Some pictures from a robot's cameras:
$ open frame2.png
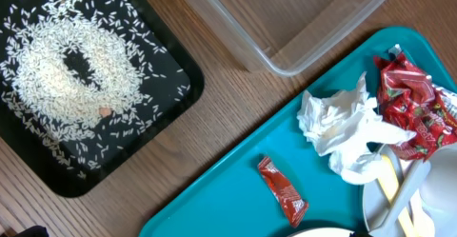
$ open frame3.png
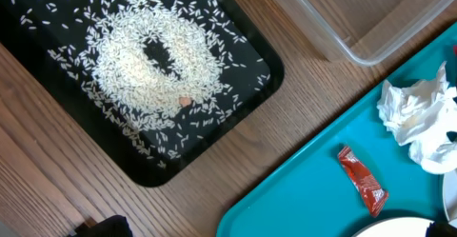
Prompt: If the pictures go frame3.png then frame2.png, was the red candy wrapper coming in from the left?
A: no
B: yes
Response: A: no

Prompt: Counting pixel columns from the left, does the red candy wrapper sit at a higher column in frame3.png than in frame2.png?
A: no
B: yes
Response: B: yes

